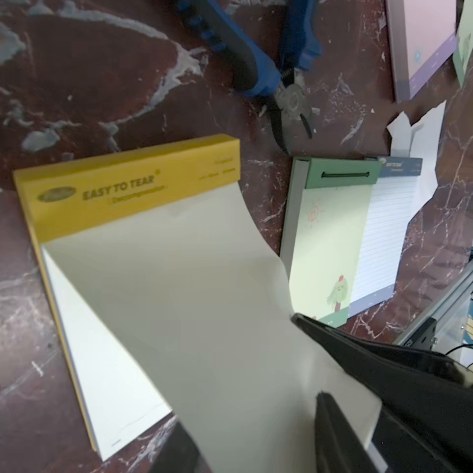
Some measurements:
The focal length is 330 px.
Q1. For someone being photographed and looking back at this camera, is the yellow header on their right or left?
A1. Right

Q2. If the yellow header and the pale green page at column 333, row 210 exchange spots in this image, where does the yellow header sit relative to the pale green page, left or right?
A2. Right

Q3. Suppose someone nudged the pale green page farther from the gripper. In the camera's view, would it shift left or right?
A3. Right

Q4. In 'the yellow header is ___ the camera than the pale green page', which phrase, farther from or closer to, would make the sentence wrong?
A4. Farther from

